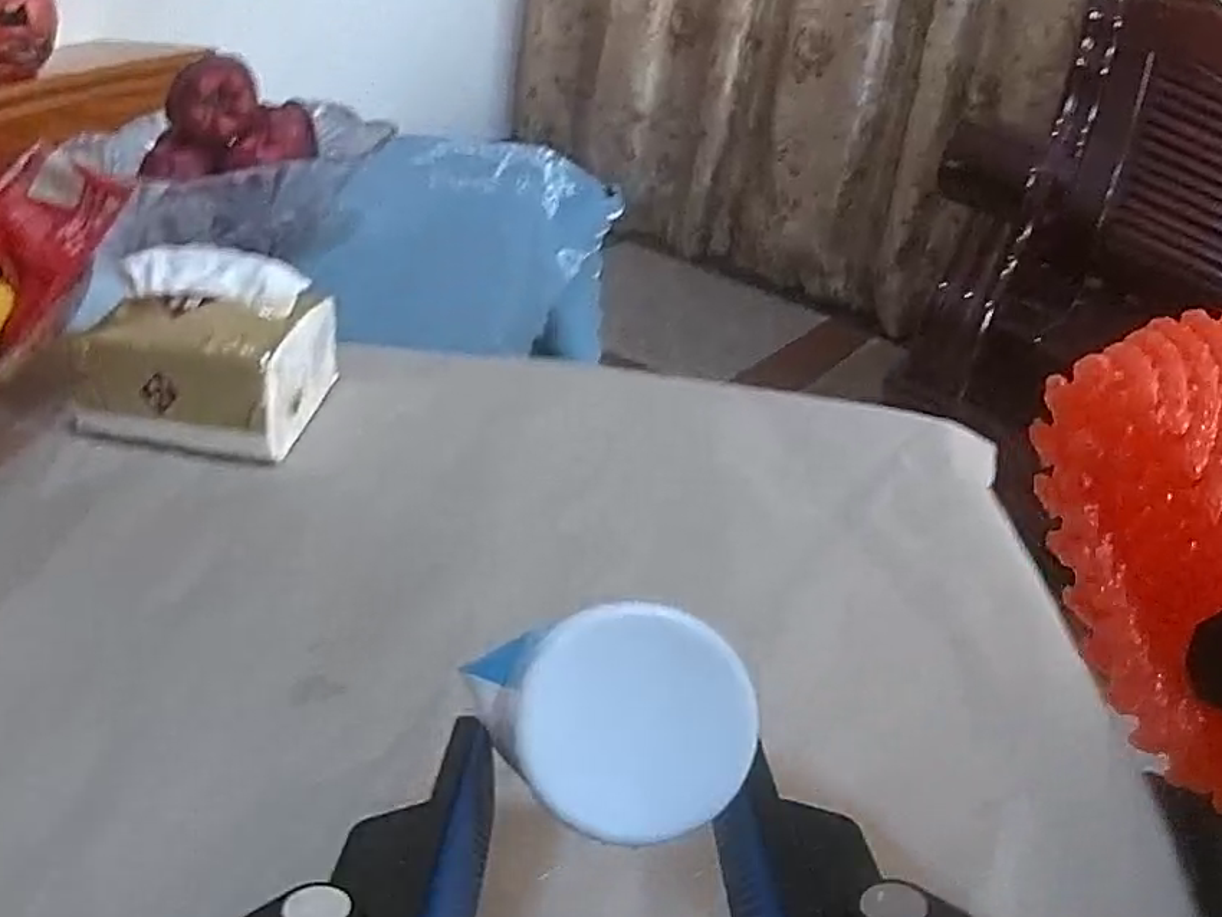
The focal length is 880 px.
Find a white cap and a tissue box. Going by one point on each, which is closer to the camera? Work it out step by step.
White cap: at (637, 725), depth ~ 8.8 cm
Tissue box: at (213, 381), depth ~ 36.8 cm
Depths: 8.8 < 36.8
Closer to the camera: white cap
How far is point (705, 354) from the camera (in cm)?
173.6
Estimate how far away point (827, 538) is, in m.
0.398
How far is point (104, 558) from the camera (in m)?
0.323
